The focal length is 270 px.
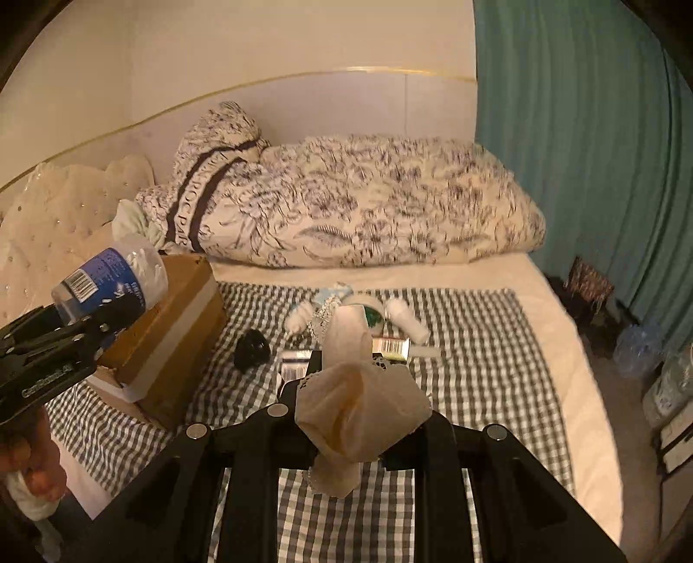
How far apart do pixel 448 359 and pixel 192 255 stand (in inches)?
19.12

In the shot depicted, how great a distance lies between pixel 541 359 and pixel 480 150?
75.9 cm

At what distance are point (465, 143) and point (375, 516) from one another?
3.366 ft

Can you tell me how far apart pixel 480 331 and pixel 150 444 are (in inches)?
23.35

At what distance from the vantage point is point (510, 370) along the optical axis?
37.1 centimetres

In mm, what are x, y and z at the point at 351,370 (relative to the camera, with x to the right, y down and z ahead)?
(2, 23, 76)

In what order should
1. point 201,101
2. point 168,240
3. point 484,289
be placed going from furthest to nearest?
point 201,101, point 168,240, point 484,289

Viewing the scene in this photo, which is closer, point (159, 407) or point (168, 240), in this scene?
point (159, 407)

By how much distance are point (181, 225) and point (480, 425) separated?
2.580 ft

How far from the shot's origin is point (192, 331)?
0.38 m

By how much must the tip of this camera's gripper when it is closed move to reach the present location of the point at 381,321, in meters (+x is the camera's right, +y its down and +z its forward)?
(0.064, 0.019, 0.354)

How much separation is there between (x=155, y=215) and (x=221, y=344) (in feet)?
1.60

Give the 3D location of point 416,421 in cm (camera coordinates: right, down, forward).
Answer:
(2.1, 3.8, 7.0)

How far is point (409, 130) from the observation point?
1.06m

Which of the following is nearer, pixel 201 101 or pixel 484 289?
pixel 484 289

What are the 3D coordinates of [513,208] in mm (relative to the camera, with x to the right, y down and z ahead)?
(475, -235, 626)

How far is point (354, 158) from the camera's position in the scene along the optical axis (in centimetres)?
73.8

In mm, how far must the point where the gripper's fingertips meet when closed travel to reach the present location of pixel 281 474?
256

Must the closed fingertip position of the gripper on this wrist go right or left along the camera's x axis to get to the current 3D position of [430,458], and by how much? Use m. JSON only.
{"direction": "right", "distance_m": 0.021}

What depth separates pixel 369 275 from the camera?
2.024 ft

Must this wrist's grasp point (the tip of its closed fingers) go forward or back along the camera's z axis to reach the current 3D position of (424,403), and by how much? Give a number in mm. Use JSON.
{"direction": "back", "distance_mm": 54}

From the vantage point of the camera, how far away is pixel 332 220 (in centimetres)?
60.4

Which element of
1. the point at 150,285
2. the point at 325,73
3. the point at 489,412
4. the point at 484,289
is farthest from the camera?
the point at 325,73

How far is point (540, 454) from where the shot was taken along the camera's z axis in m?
0.24

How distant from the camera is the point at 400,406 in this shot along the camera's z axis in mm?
71

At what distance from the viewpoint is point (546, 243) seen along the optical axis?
4.240ft
